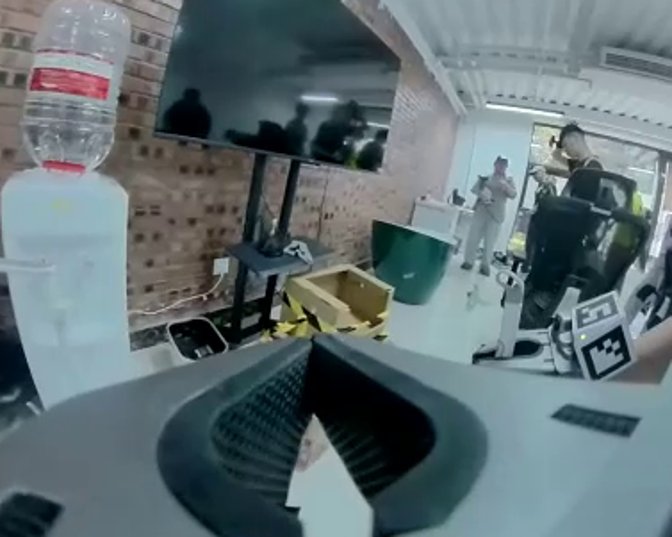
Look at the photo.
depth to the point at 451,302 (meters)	2.9
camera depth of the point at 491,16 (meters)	1.9
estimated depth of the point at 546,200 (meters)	1.1
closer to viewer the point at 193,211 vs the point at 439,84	point at 193,211
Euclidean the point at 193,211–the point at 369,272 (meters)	2.4
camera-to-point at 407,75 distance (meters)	2.4
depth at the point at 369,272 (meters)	3.3
